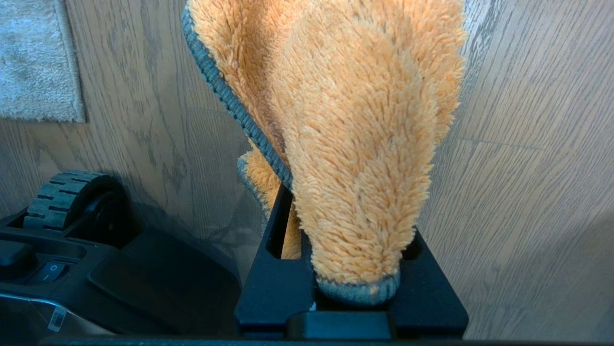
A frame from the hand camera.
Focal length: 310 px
I'd like the distance from the camera to the spot at <586, 114>. Reply in plain English.
Approximately 369 mm.
Range to the spot at <72, 221>? Reply in plain English.
Looks like 388 mm.
Depth estimate for the spot at <116, 117>, please. Reply in plain English.
About 434 mm.
